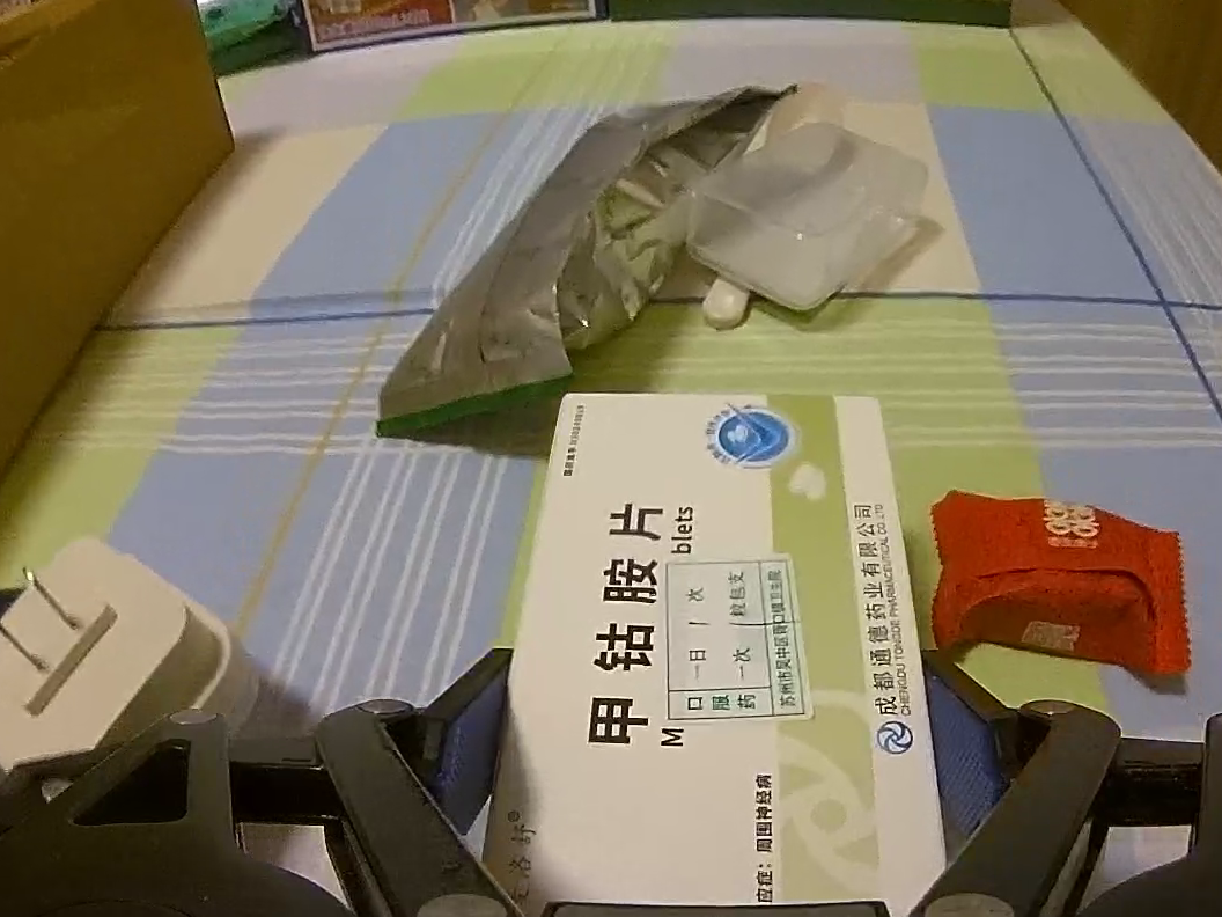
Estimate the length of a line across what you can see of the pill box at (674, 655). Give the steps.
Actual span ~ 6.3 cm
Edges: (515, 652), (920, 662)
Span in pixels = sqrt((920 - 515)**2 + (662 - 652)**2) = 405 px
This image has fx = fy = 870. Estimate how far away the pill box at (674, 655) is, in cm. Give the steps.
Depth = focal length * actual span / span in pixels = 870 * 6.3 / 405 = 13.5 cm
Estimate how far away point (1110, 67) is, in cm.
47.3
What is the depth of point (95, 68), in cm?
28.9
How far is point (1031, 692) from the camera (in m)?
0.19
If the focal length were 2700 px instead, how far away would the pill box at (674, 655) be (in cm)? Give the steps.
Depth = focal length * actual span / span in pixels = 2700 * 6.3 / 405 = 42.0 cm
